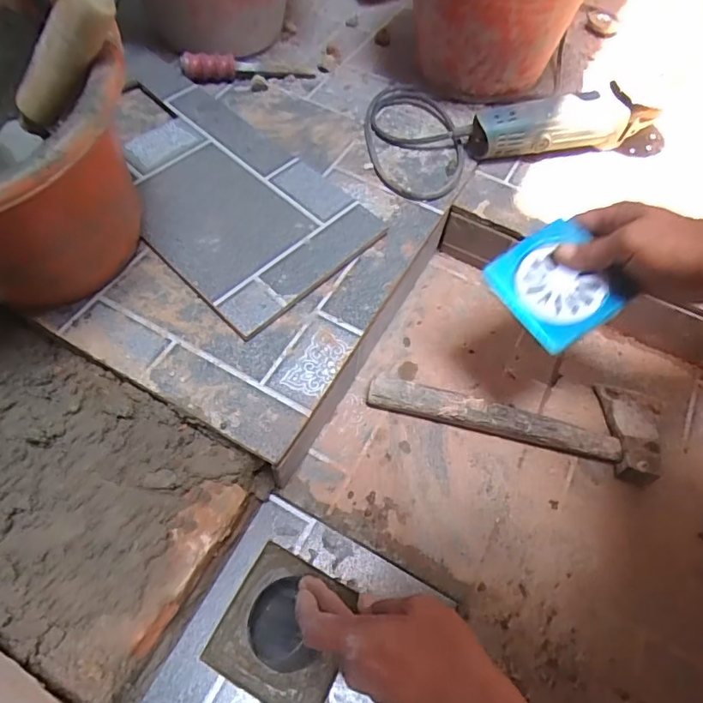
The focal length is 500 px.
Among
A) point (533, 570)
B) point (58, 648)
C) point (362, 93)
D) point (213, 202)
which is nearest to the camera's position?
point (58, 648)

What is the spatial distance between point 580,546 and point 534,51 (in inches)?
24.02

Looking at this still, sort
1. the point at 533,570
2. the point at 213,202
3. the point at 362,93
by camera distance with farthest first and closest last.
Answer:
the point at 362,93
the point at 213,202
the point at 533,570

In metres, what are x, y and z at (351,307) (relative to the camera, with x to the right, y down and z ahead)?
(0.000, -0.046, 0.524)

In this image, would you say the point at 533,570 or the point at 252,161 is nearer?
the point at 533,570

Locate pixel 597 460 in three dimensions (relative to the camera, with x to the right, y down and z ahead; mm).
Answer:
(263, 117, 537)

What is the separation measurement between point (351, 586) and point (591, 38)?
2.944 ft

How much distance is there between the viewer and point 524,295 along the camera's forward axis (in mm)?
452

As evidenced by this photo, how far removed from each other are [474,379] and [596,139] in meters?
0.36

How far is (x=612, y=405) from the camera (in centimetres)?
55.9

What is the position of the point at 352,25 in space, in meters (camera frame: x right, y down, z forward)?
(0.002, -0.519, 0.797)

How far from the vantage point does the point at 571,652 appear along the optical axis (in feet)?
1.47

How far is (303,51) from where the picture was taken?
771 millimetres

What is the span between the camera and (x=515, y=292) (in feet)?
1.49

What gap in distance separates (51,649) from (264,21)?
78.9 centimetres

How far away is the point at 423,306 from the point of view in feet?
2.04

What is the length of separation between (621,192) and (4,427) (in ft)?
3.57

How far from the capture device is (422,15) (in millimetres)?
669

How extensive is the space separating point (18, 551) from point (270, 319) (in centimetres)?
29.1

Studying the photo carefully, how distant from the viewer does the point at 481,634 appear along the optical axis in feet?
1.49

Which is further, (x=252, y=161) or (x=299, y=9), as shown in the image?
(x=299, y=9)

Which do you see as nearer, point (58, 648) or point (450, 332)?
point (58, 648)

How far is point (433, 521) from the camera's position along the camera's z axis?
49.9 cm
